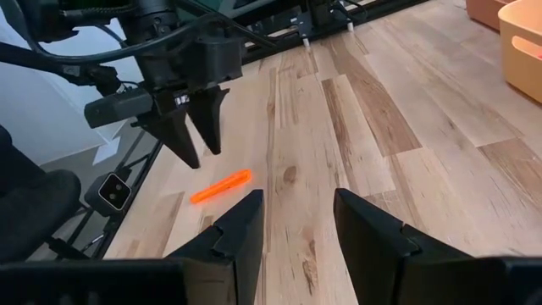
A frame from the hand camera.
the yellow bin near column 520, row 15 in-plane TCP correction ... 26.7 centimetres right; 9.2 centimetres up
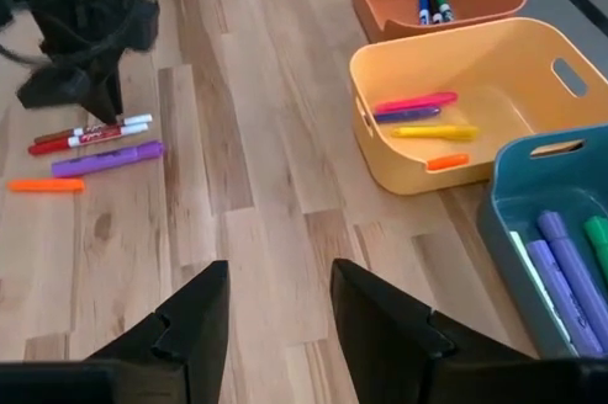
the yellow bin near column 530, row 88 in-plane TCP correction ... 28.3 centimetres right; 2.7 centimetres up
